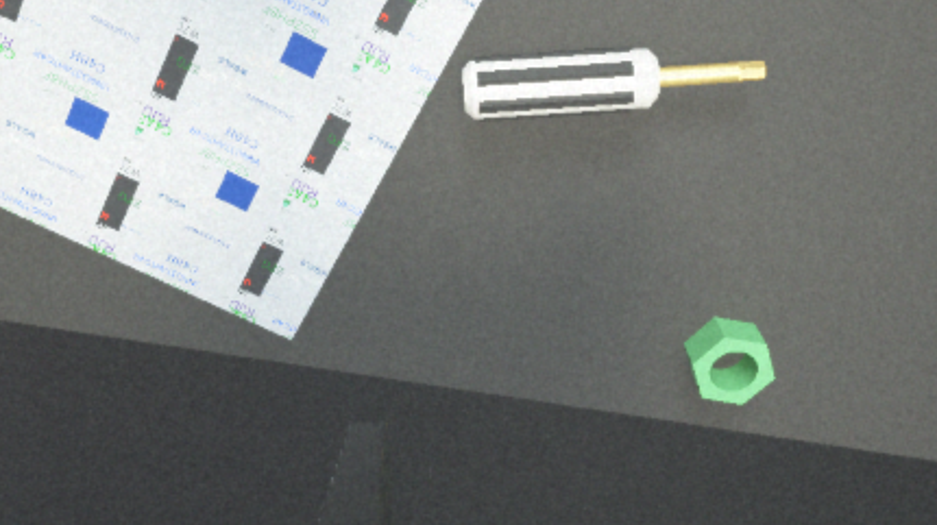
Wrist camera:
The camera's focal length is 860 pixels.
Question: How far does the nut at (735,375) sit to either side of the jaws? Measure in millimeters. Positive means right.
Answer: 107

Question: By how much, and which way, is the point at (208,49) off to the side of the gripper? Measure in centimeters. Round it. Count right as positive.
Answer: -12

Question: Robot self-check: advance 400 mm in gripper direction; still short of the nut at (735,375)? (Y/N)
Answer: N

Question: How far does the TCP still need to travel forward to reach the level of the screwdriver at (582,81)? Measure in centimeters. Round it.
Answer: 23

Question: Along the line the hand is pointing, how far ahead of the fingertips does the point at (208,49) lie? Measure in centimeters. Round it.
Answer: 26

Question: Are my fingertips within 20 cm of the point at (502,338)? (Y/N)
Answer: N

